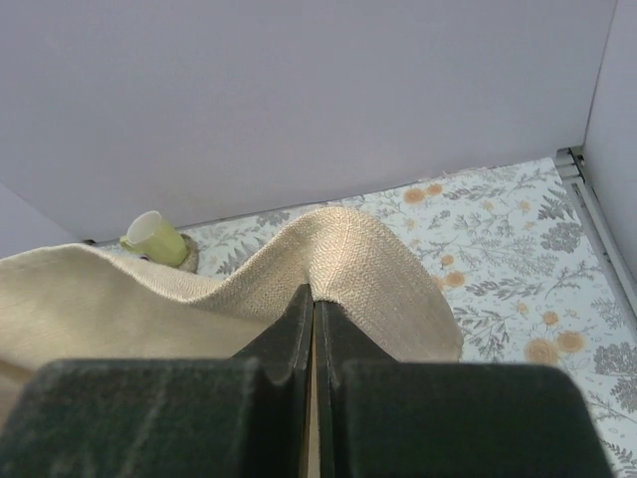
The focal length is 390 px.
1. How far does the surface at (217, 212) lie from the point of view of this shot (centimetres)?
Around 91.9 cm.
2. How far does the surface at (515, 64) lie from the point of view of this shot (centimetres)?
Around 59.2 cm.
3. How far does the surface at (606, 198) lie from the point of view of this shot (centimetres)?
Around 61.6 cm.
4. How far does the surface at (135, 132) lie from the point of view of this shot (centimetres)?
Around 74.7 cm.
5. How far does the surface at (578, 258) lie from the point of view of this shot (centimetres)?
Around 58.3 cm.
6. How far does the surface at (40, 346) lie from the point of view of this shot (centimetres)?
Around 19.5 cm.
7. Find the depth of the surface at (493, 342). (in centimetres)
Around 55.3 cm.
